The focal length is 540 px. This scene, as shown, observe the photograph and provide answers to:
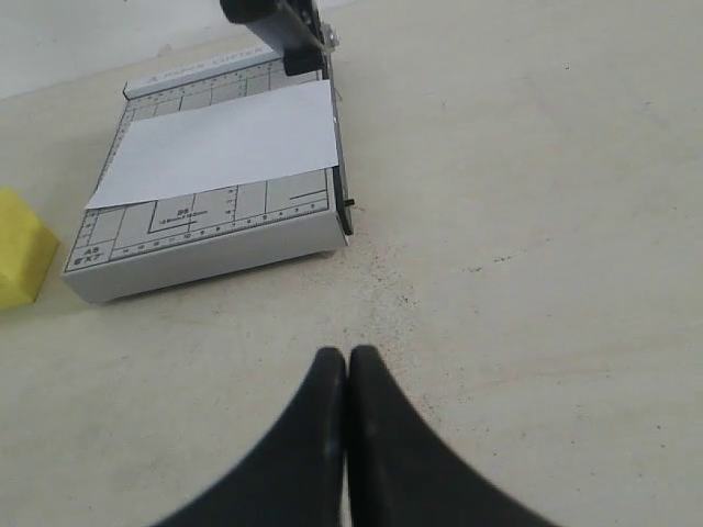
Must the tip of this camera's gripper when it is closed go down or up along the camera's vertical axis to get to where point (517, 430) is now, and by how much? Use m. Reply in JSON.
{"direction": "down", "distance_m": 0.053}

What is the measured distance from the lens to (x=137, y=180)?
39.0 centimetres

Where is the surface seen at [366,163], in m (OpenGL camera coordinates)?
(0.012, 0.057, -0.399)

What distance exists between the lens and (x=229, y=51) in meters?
0.590

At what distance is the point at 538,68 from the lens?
0.423 metres

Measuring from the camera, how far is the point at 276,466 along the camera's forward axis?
0.072 meters

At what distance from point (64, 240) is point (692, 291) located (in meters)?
0.423

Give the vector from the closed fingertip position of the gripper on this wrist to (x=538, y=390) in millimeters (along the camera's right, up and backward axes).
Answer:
(88, -38, -133)

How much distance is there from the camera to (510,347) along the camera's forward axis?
0.271m

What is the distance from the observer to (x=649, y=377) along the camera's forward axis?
0.803 feet

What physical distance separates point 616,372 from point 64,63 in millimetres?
643

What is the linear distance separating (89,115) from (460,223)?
42.8 cm

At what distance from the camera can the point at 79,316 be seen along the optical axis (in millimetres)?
366

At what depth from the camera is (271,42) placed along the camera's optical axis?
392 mm

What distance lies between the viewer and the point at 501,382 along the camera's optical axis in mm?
260

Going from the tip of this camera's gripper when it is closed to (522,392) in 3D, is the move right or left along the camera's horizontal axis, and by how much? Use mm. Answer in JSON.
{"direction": "right", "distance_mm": 81}

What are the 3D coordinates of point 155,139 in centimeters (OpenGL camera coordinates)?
(-15.1, 7.8, -42.2)

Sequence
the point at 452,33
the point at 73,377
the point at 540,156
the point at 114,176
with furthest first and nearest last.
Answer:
1. the point at 452,33
2. the point at 114,176
3. the point at 540,156
4. the point at 73,377

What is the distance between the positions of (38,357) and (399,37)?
398 millimetres

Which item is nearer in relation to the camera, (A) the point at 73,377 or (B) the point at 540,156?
(A) the point at 73,377

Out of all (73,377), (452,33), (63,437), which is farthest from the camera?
(452,33)

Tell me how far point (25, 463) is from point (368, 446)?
0.978ft

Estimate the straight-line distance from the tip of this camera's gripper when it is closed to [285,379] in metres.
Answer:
0.180

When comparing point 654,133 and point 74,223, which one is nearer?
point 654,133

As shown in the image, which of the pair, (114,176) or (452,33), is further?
(452,33)

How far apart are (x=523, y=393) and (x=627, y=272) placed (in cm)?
8.9

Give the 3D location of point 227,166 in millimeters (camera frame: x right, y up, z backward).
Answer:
(-84, 51, -375)
